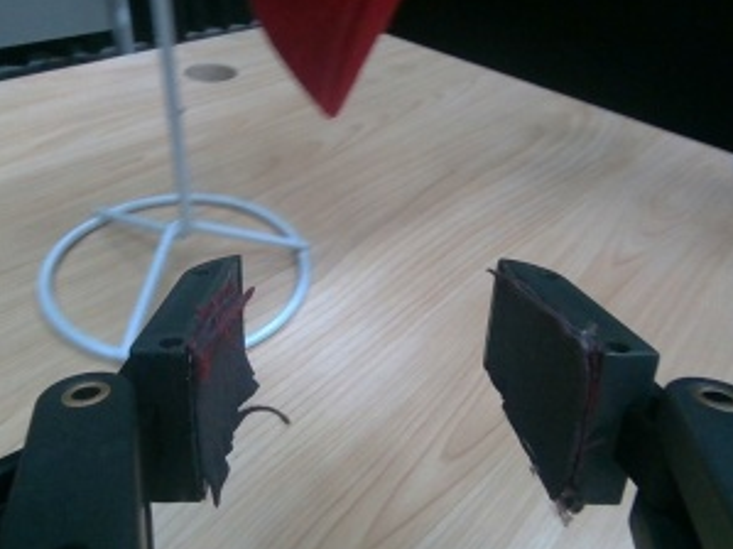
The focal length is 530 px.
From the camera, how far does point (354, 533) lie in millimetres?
185

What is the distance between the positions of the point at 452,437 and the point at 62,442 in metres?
0.184

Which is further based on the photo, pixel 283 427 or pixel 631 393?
pixel 283 427

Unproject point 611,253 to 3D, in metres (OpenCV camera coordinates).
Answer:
(0.149, -0.013, 0.341)

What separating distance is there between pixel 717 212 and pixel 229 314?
0.415 m

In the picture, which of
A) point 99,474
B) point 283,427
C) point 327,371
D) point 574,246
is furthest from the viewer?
point 574,246

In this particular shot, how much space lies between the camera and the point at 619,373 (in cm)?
7.6

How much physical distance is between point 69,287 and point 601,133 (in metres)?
0.445

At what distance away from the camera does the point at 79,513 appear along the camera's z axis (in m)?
0.048

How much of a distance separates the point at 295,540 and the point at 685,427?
0.148 meters

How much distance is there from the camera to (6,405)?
200 millimetres

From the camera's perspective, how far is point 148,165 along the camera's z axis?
35.5 centimetres

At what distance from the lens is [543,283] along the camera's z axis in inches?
3.81

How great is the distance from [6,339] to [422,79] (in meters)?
0.449

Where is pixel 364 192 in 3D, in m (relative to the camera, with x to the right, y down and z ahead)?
(-0.003, -0.055, 0.361)

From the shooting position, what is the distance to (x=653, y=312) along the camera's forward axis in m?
0.303

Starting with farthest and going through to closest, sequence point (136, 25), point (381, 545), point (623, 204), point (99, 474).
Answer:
point (136, 25) → point (623, 204) → point (381, 545) → point (99, 474)

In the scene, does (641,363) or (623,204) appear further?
(623,204)

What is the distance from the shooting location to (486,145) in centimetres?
44.1

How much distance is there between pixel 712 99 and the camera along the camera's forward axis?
1.089 metres

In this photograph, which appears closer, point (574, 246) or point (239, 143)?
point (574, 246)

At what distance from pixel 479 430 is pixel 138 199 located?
0.759ft

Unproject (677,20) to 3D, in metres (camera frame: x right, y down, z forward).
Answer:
(0.593, -0.487, 1.079)
